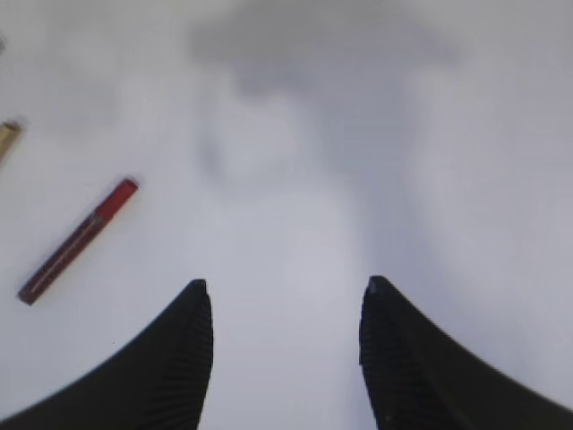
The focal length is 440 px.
Point (112, 197) is at a depth of 32 cm.
From the lens, point (346, 271) is about 33 cm away.
The depth at point (120, 307) is 34 cm.
